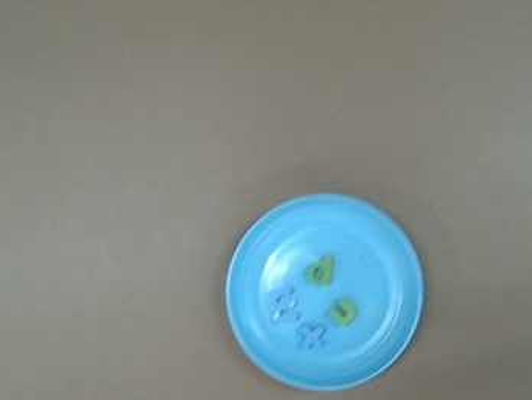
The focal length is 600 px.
**Question:** Suppose a sheet of paper hides the photo's left half. Would most of the blue plate at (369,246) be hidden?
Options: yes | no
**Answer:** no

**Question:** If the blue plate at (369,246) had to be moved to sit on the centre marker, should it go right or left?
Options: left | right
**Answer:** left

